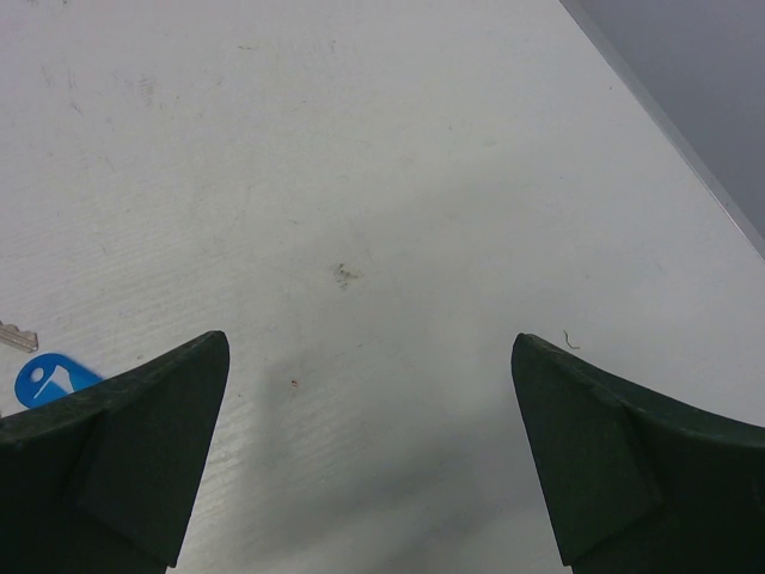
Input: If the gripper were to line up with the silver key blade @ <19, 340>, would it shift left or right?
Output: left
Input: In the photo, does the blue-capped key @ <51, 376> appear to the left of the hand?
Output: yes
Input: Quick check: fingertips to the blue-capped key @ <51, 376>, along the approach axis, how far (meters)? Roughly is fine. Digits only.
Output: 0.01
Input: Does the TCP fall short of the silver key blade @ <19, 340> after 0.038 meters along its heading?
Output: no
